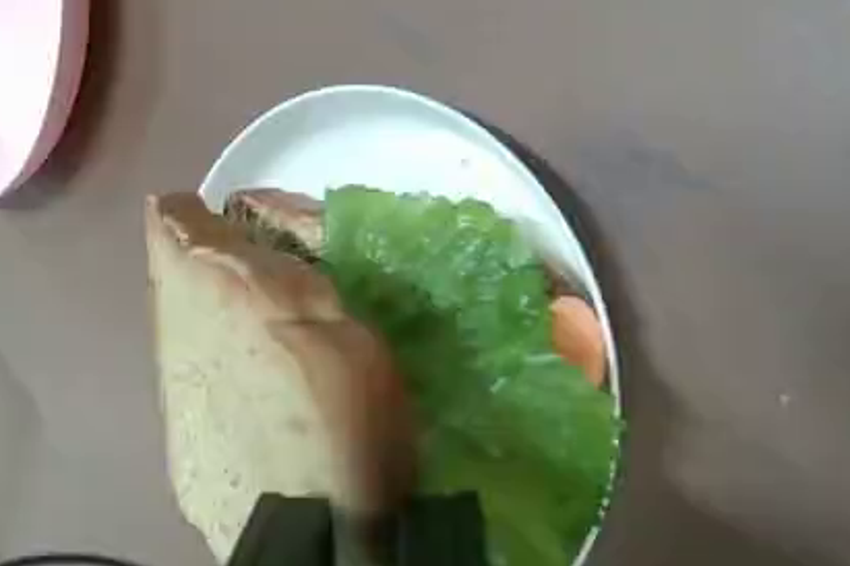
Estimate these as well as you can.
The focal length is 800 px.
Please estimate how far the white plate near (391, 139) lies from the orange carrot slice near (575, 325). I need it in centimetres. Around 9.1 centimeters.
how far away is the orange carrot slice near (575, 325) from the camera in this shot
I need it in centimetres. Around 20.6 centimeters.
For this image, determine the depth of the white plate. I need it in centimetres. Around 25.7 centimeters.
